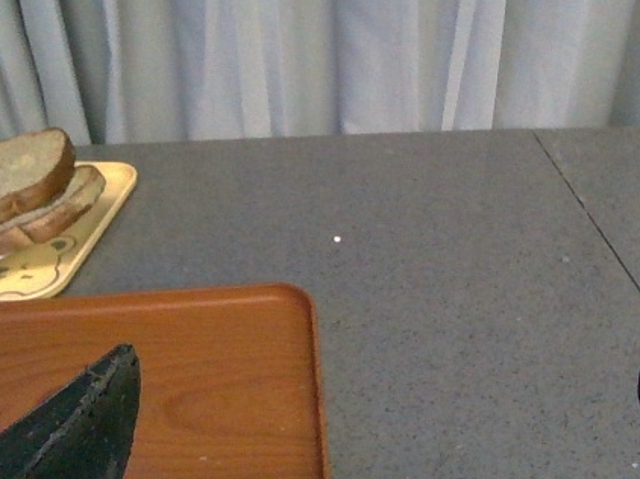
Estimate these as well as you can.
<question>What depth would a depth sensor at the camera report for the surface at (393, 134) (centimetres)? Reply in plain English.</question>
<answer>About 71.9 cm.</answer>
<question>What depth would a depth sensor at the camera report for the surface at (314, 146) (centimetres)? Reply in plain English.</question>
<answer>About 70.0 cm.</answer>
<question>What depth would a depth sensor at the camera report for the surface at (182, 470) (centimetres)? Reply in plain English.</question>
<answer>About 35.2 cm.</answer>
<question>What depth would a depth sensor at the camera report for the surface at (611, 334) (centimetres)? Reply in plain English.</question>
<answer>About 43.4 cm.</answer>
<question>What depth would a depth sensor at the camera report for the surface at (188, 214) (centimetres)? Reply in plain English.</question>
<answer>About 58.7 cm.</answer>
